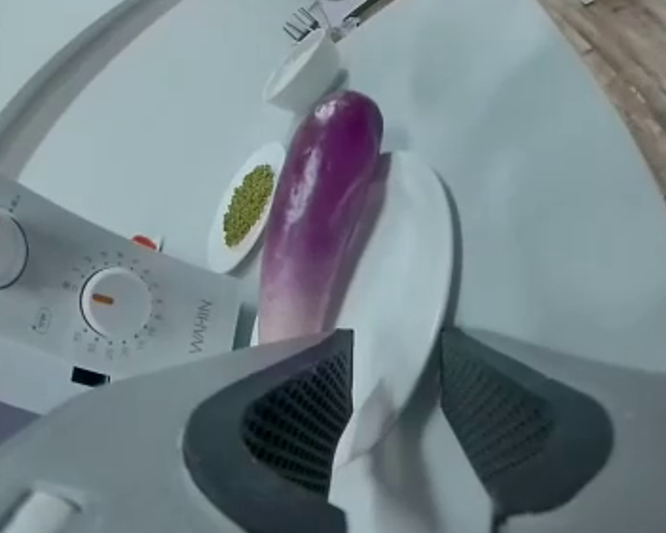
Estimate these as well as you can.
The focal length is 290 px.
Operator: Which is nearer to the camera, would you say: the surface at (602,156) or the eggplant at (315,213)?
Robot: surface at (602,156)
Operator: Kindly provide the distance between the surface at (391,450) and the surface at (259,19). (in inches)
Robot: 106.4
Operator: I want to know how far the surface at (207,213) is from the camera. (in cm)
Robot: 44.6
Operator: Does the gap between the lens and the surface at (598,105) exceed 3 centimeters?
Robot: yes
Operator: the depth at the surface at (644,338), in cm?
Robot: 5.9
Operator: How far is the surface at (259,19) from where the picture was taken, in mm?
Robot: 1803
